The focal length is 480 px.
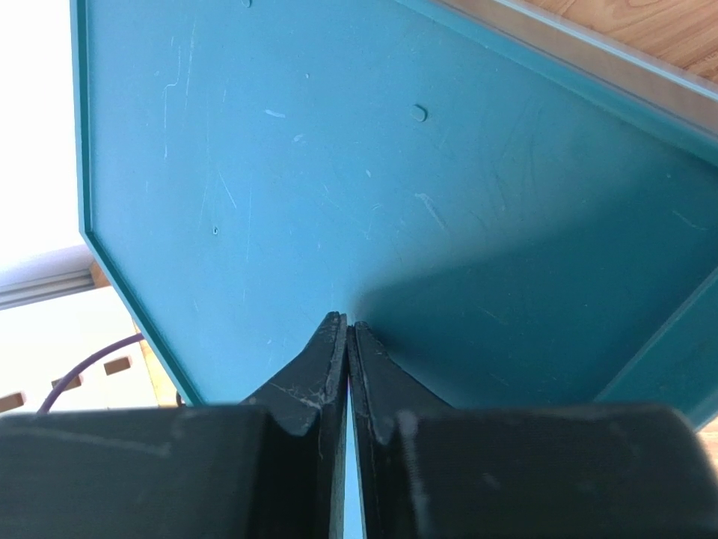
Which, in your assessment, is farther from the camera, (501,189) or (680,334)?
(501,189)

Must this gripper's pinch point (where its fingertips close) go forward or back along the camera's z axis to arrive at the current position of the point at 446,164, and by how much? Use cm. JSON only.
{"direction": "back", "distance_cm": 3.1}

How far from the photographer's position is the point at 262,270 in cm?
19.1

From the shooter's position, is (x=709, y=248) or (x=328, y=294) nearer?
(x=709, y=248)

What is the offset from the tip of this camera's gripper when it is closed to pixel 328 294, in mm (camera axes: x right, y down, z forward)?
(-11, -8, 14)

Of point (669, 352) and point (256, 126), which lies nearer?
point (669, 352)

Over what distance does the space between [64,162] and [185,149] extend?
55.9 centimetres

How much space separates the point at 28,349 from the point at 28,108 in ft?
1.204

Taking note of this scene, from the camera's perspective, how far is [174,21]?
197 millimetres

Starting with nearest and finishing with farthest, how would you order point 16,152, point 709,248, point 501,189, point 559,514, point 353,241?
point 559,514 → point 709,248 → point 501,189 → point 353,241 → point 16,152

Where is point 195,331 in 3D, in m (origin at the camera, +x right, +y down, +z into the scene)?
(-0.085, 0.032, 0.253)

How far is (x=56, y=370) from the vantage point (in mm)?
738

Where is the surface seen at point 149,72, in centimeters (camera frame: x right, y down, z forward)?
(-9.7, -9.2, 22.3)

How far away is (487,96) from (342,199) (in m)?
0.055

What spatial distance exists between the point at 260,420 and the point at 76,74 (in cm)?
31.6

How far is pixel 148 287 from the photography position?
290 millimetres

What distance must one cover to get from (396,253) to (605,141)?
61 mm

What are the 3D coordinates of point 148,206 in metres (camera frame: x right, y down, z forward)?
(-0.114, -0.034, 0.261)

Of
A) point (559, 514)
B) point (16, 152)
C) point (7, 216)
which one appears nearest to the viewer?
point (559, 514)

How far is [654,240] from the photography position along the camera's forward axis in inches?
3.54

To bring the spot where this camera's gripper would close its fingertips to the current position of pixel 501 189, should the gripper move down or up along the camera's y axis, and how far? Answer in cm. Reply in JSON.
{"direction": "up", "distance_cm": 3.5}

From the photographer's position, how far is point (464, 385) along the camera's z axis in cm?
12.9

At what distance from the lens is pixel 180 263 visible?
24.7 centimetres

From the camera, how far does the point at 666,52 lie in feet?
0.684

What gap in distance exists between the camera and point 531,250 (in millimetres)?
108

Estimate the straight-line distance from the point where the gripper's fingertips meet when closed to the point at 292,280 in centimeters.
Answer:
4.0

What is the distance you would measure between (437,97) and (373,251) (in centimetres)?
4.7
